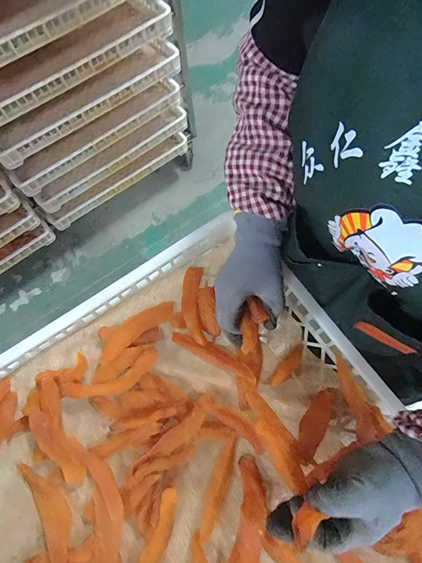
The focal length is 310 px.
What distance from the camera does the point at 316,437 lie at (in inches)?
14.72

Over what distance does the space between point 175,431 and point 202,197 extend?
3.870 feet

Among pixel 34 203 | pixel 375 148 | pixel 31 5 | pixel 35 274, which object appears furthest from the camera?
pixel 35 274

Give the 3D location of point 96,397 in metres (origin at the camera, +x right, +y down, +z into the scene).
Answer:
(-0.153, 0.154, 0.418)

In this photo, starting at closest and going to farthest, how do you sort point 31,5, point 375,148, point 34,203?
point 375,148 → point 31,5 → point 34,203

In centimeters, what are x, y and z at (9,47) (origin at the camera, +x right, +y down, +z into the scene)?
(-42.0, -48.9, 65.4)

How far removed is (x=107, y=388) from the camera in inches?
16.58

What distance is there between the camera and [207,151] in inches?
58.11

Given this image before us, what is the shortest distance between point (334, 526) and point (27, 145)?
1.060m

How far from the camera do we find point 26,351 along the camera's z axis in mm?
438

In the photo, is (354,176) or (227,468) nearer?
(354,176)

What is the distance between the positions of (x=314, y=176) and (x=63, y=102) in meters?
0.874

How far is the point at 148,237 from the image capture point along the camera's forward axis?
1.396 m

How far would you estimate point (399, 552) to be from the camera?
14.01 inches

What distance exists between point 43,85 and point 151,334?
724mm

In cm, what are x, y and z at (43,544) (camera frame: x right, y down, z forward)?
(-20.0, 31.5, 37.5)

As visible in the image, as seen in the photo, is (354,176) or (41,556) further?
(41,556)

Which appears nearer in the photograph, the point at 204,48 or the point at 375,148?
the point at 375,148

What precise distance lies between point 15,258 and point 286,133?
1151mm

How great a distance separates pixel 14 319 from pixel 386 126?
4.535ft

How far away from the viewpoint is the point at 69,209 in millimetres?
1186

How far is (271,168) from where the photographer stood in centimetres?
35.5

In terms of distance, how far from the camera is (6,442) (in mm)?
420
